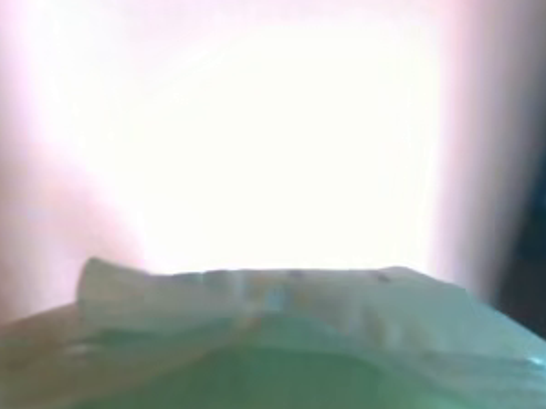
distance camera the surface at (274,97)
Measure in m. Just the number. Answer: 0.421
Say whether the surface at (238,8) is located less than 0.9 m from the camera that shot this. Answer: Yes
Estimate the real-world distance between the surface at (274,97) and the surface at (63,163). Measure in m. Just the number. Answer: 0.188
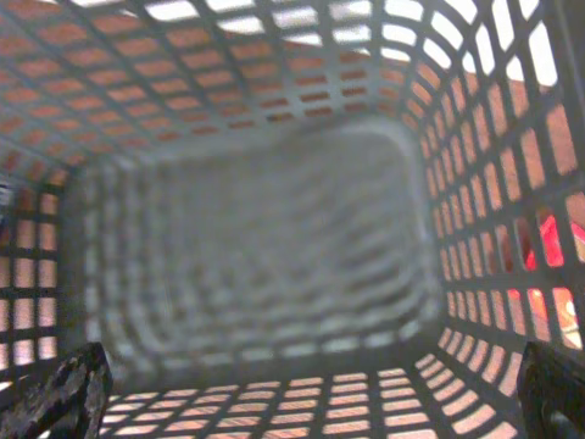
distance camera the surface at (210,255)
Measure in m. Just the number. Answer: 0.384
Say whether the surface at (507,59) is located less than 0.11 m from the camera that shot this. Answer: No
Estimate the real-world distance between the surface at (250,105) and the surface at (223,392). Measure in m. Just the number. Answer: 0.245
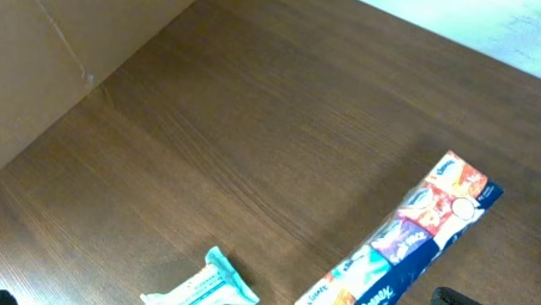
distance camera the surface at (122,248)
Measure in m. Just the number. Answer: 0.500
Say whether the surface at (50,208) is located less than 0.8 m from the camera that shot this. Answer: Yes
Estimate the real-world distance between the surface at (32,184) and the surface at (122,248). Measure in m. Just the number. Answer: 0.188
